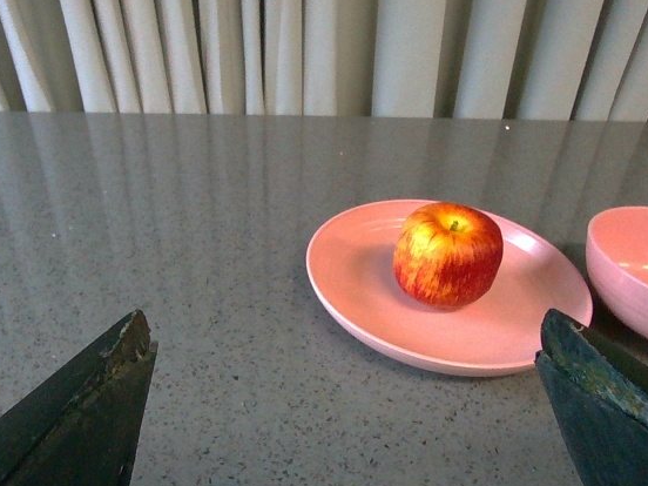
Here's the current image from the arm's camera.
Q1. Going by the picture, should the apple be shifted right or left to make it less off-centre?
A1. left

Q2. Compared with panning right, does panning the camera left carry more or less chance of the apple blocking the middle of the view?
A2. less

